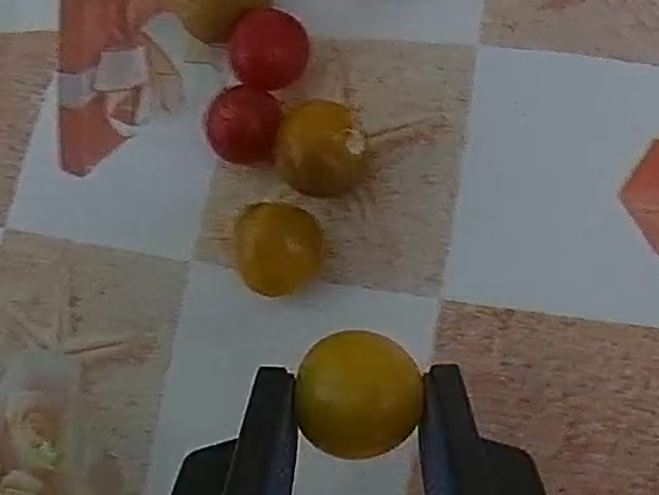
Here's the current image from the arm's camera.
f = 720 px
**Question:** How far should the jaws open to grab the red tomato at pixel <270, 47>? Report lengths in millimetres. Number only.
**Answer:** 20

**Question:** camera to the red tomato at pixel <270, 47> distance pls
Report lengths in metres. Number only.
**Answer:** 0.176

